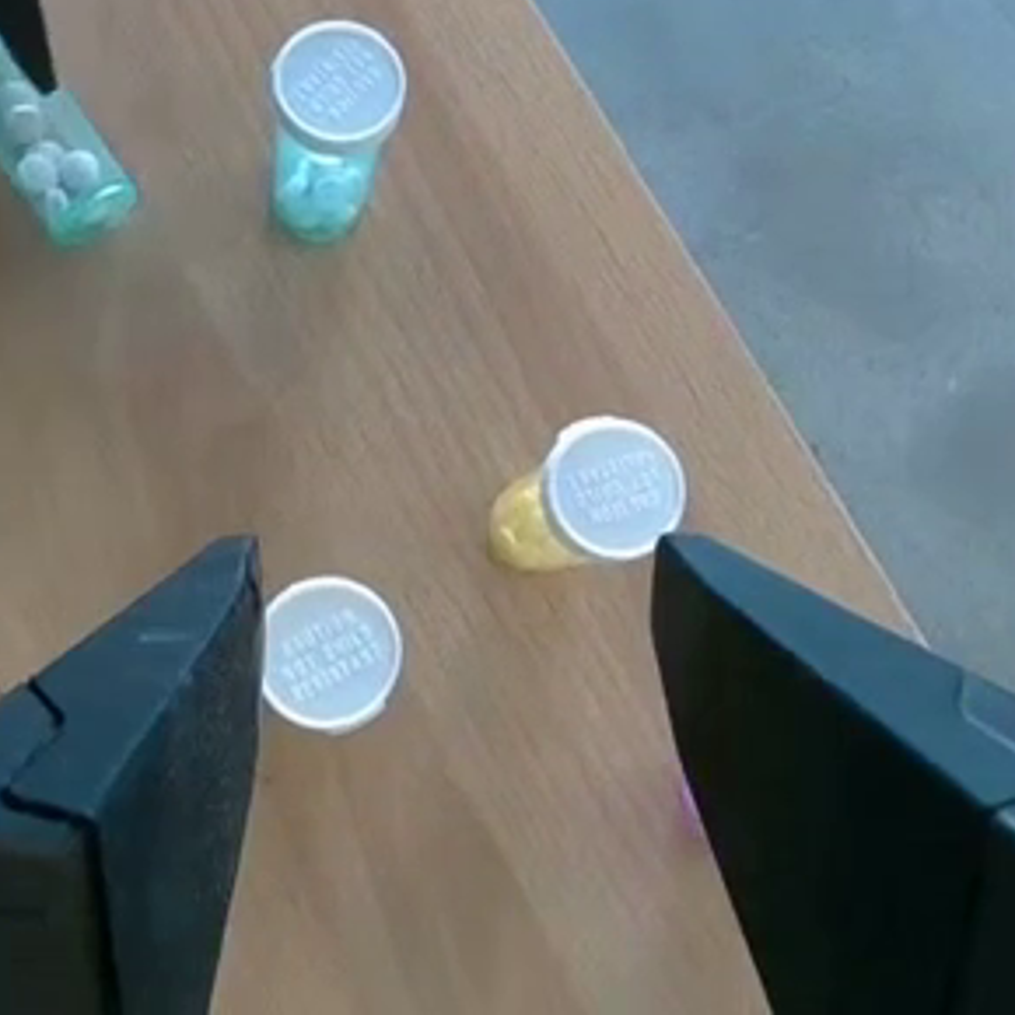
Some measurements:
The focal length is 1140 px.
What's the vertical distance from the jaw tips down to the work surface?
6.3 in
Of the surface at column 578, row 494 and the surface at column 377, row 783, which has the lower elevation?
the surface at column 377, row 783
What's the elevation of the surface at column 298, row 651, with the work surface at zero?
2.7 in
